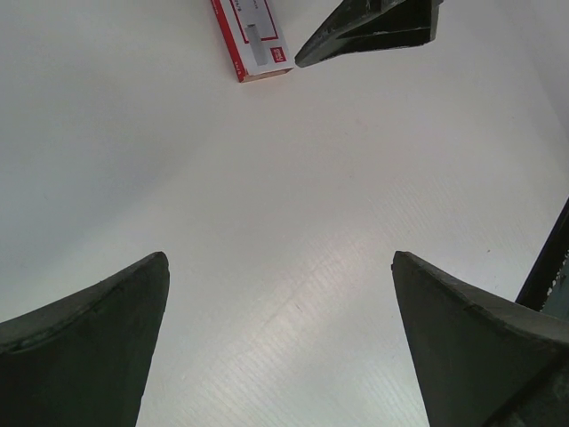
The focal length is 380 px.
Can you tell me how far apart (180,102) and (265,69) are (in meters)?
0.058

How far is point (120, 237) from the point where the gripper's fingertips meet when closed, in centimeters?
10.5

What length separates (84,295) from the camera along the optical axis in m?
0.100

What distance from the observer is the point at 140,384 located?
120 millimetres

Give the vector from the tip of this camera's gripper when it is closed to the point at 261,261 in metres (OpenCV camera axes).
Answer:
(-0.013, 0.012, 0.100)

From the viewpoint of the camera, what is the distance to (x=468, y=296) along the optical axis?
0.096 metres

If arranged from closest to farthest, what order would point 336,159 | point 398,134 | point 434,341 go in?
point 434,341, point 336,159, point 398,134

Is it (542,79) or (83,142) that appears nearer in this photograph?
(83,142)

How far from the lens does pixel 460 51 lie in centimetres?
37.6

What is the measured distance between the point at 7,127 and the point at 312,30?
206mm

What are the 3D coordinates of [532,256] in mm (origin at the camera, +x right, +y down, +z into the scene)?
(273, 48, 418)

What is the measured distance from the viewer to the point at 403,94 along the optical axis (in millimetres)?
329

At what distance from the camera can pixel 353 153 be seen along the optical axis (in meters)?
0.296

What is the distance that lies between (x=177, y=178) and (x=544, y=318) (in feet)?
0.627

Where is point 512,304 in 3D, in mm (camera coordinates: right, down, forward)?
(56, 22, 94)

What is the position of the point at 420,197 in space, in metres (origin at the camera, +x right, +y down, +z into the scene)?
(0.118, -0.013, 0.331)

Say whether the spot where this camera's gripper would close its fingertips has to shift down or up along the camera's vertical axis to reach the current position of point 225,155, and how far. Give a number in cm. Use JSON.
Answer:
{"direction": "up", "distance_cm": 5.5}

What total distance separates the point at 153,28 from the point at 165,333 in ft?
0.579

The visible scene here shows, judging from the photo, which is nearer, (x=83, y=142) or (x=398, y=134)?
(x=83, y=142)

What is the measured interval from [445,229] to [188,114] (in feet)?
0.804

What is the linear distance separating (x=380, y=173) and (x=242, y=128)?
4.80 inches

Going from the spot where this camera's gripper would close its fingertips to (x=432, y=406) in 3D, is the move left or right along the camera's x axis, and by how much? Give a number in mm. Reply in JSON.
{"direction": "right", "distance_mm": 45}

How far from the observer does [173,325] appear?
8.58 inches

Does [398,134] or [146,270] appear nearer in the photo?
[146,270]

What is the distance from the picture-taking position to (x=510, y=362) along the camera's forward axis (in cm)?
7.3

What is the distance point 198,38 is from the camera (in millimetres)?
238

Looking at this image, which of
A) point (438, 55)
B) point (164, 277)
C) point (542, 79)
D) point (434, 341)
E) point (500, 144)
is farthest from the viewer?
point (542, 79)
